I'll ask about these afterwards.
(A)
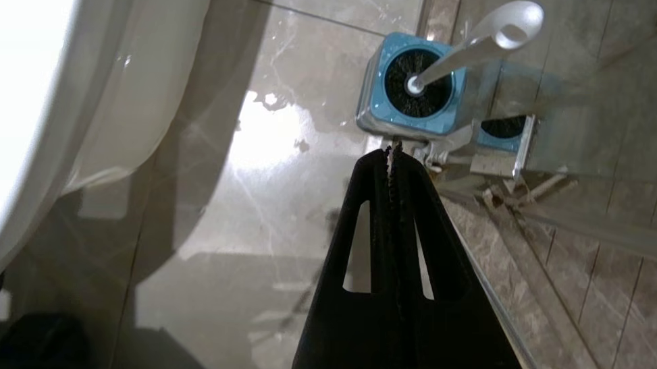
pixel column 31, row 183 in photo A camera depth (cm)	25.1
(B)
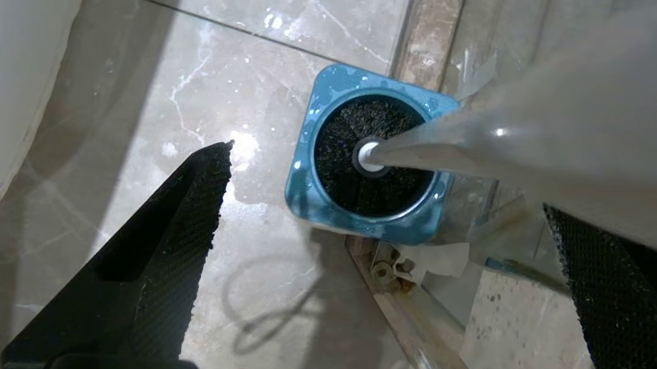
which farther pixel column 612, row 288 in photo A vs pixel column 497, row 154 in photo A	pixel column 612, row 288 in photo A
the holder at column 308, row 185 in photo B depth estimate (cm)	28.3
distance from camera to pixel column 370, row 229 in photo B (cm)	28.8
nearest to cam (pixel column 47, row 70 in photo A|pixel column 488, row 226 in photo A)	pixel column 47, row 70 in photo A
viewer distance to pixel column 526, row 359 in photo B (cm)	17.5
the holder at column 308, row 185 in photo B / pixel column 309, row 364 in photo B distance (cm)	27.1
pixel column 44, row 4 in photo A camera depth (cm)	23.8
